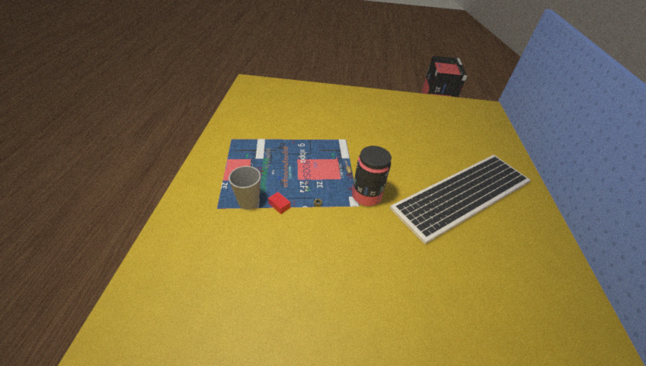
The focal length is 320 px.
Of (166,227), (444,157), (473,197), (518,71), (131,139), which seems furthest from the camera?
(131,139)

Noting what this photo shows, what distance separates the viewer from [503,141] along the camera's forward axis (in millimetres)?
1084

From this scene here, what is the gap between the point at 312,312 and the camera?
2.086ft

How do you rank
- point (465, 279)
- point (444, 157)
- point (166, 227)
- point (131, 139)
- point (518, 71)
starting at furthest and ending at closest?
point (131, 139), point (518, 71), point (444, 157), point (166, 227), point (465, 279)

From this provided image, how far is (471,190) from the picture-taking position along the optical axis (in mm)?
885

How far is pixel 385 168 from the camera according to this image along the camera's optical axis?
755mm

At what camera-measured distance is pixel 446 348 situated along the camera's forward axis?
0.602 metres

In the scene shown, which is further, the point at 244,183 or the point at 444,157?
the point at 444,157

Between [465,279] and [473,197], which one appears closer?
[465,279]

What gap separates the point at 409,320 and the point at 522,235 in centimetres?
39.9

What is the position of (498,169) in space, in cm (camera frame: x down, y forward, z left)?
(-4.0, 95.3, -52.8)

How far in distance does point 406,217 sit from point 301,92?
67.9cm

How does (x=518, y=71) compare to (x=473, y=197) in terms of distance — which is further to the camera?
(x=518, y=71)

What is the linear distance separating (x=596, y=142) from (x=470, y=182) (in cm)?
29.7

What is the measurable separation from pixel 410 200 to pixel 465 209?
0.143 meters

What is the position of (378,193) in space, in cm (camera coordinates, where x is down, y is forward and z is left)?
(2.6, 80.8, -14.3)

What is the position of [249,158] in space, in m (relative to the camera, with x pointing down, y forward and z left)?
(-0.071, 0.944, 0.219)

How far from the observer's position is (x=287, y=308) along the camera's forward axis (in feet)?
2.093

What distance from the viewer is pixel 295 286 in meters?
0.672

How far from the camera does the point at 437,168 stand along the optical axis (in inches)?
37.96

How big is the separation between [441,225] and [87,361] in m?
0.772

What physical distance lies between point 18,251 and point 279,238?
155.6 cm

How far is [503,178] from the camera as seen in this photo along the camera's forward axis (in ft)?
3.036
